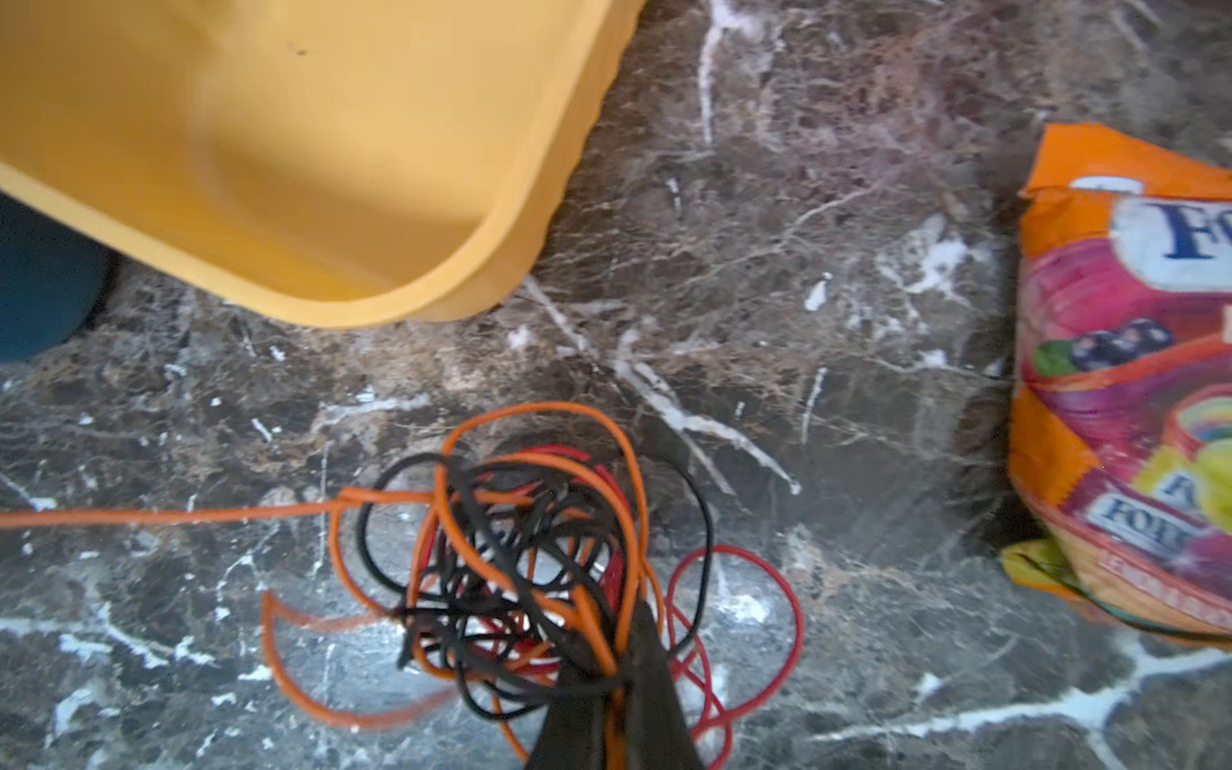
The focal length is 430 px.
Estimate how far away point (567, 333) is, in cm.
16.1
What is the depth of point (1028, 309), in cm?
14.7
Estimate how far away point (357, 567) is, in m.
0.160
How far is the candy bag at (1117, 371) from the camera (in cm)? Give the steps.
Physical size ≈ 14.6 cm
Opposite edges: (1117, 133), (1117, 618)
Size in the image = 618 − 133 = 485 px
Distance from the camera = focal length × physical size ÷ size in the image = 430 × 14.6 ÷ 485 = 12.9 cm
